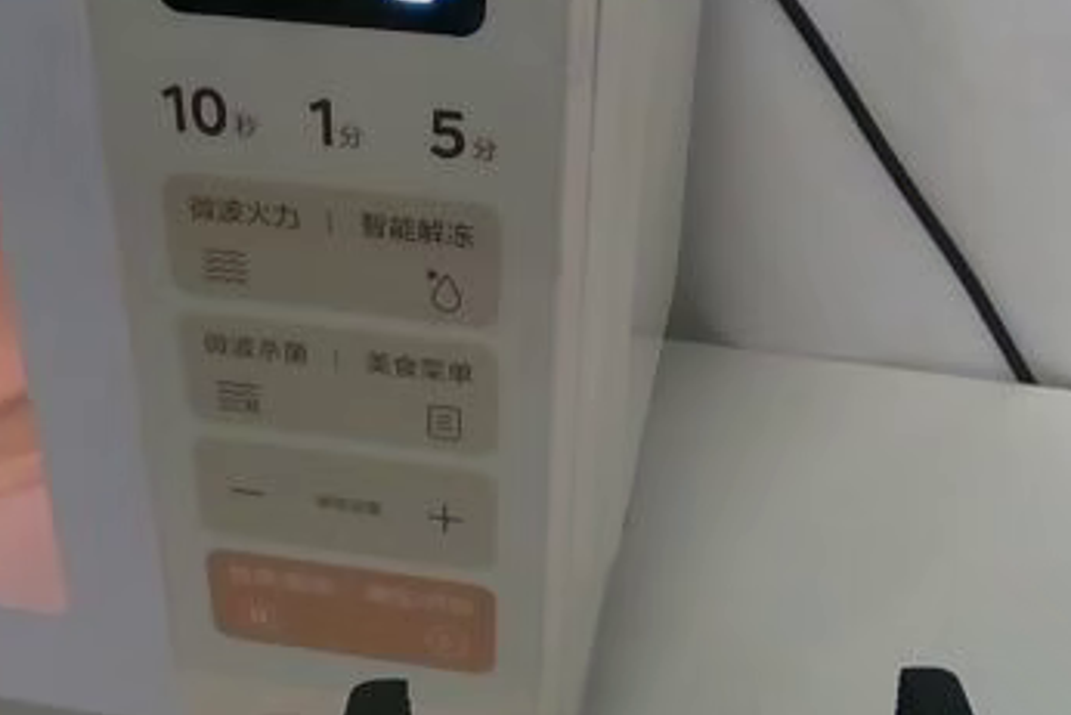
Q: Tell me the actual length of the orange button. Answer in meters.
A: 0.058 metres or so.
Q: If I'm looking through this camera, how far away is the orange button (meters)?
A: Estimated at 0.243 metres.
